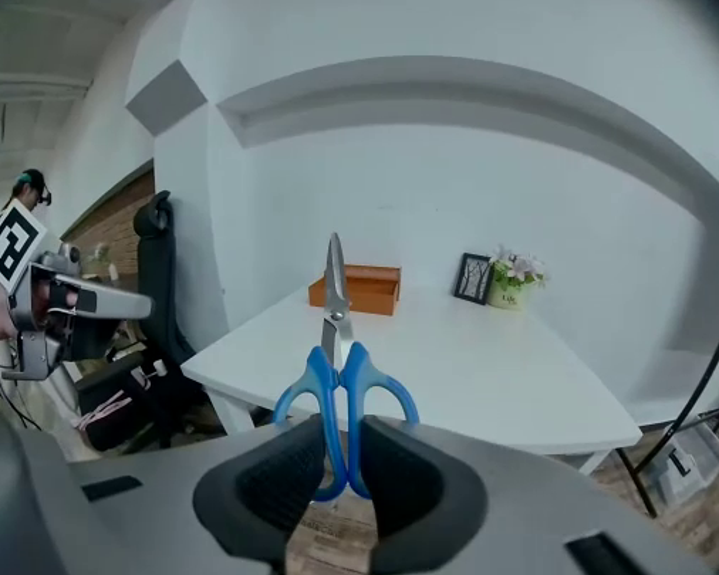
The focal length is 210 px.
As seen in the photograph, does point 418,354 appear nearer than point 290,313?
Yes

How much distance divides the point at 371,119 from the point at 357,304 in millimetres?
691

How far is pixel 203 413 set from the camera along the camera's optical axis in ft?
3.340

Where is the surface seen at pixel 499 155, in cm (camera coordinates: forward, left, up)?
(65.6, -50.9, 48.0)

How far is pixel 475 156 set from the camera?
0.679 meters

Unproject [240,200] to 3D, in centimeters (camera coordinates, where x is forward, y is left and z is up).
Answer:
(86.2, 52.9, 40.5)

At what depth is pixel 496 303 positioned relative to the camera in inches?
27.64

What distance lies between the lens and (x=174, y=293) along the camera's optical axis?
2.194 feet

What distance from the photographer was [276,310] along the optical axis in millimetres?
615

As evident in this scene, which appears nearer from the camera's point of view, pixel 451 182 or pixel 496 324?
pixel 496 324

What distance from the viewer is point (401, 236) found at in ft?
2.681

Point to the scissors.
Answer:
(340, 389)

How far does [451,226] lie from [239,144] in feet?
3.185

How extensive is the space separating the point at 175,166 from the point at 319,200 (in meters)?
0.686

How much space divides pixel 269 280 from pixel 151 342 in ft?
2.301

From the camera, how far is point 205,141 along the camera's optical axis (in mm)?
641

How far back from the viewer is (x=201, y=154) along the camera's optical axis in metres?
0.660

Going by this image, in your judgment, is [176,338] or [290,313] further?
[176,338]
